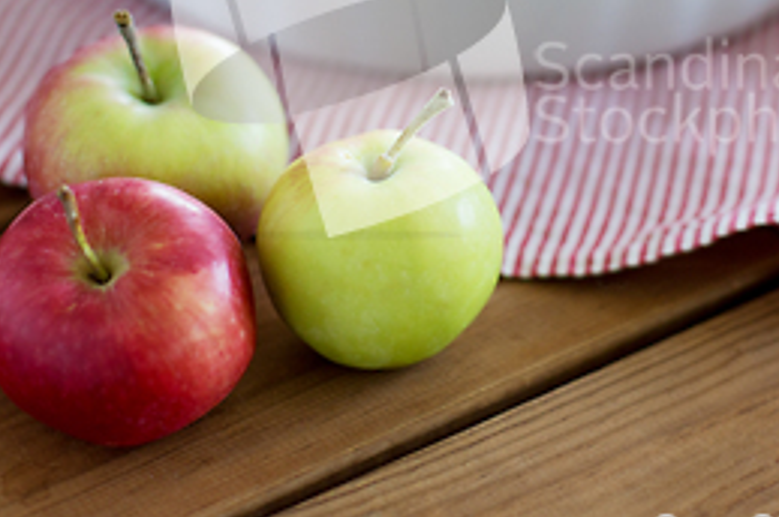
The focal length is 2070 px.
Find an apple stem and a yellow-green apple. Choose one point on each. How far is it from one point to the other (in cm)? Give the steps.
Apple stem: pixel (407, 136), depth ~ 51.6 cm
Yellow-green apple: pixel (380, 247), depth ~ 50.6 cm
Difference in the image plane ~ 2.7 cm
Depth difference = 51.6 - 50.6 = 1.0 cm
Distance = sqrt(difference in the image plane**2 + depth difference**2) = sqrt(2.7**2 + 1.0**2) = 2.9 cm
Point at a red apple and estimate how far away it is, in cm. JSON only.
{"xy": [118, 311], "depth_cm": 48.4}
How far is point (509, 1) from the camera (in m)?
0.624
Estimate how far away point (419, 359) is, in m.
0.526
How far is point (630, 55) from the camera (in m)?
0.652
